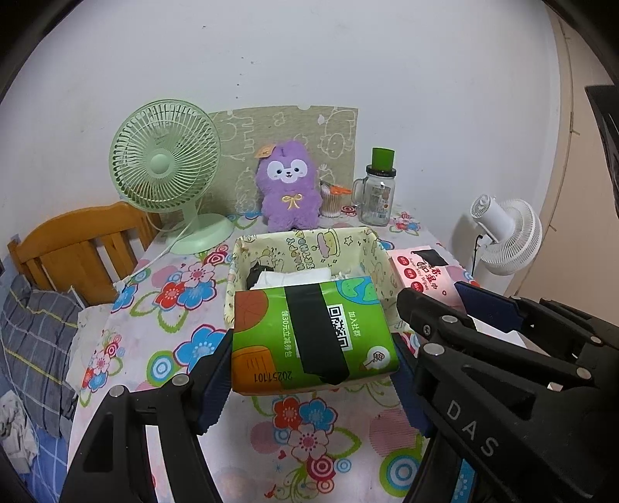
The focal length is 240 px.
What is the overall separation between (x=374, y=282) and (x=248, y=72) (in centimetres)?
54.3

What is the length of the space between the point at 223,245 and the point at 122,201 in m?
0.363

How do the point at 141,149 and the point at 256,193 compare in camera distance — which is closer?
the point at 141,149

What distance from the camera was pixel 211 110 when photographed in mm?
442

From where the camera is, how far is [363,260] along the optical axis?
0.356 m

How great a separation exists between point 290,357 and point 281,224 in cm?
44.2

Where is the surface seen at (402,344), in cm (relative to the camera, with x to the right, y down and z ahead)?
(4.0, 3.3, 9.7)

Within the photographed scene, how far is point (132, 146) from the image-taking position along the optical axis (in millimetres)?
274

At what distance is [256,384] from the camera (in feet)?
0.283

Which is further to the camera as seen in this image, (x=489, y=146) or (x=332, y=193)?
(x=489, y=146)

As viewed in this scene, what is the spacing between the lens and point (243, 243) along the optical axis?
1.043 ft

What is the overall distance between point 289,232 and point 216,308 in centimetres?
16.2

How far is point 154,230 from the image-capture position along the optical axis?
556 mm

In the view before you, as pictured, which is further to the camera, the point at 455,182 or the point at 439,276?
the point at 455,182

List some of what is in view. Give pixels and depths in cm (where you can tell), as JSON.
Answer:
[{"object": "green desk fan", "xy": [166, 174], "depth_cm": 32.2}, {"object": "green tissue pack", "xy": [313, 335], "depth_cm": 9.9}, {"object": "fabric basket", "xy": [306, 244], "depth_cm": 33.8}, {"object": "wooden chair", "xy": [77, 248]}, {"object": "purple plush toy", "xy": [290, 186], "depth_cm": 49.3}]

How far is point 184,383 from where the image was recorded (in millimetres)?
68

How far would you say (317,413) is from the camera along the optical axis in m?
0.223

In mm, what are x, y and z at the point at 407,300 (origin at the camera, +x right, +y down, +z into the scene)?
(51, 16, 120)
